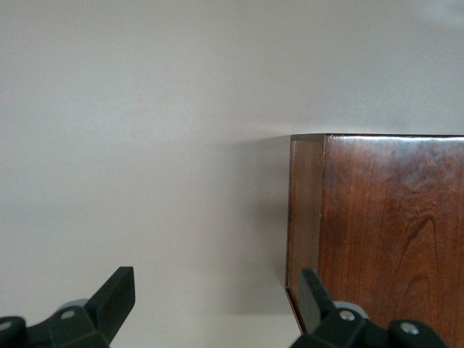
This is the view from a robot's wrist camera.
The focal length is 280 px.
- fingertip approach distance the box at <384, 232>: 23.2 cm
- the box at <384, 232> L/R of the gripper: Right
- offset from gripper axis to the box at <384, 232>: Right 22.4 cm / down 3.7 cm
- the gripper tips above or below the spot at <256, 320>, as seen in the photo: Above
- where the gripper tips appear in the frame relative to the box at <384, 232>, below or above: Below
